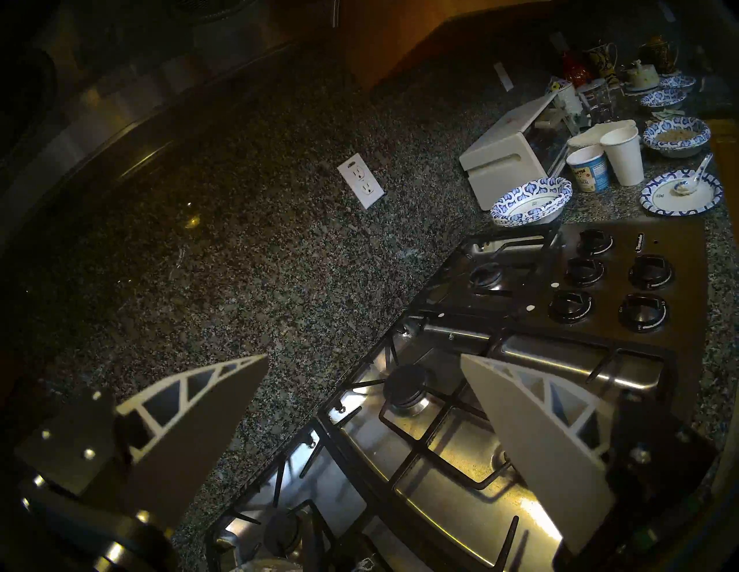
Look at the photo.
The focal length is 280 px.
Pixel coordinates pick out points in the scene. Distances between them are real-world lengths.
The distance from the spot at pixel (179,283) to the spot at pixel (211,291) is 5.5 cm.
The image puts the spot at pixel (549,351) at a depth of 36.3 cm.
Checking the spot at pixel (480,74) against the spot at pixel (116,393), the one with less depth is the spot at pixel (116,393).
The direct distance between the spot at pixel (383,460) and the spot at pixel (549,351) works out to 27.7 cm.
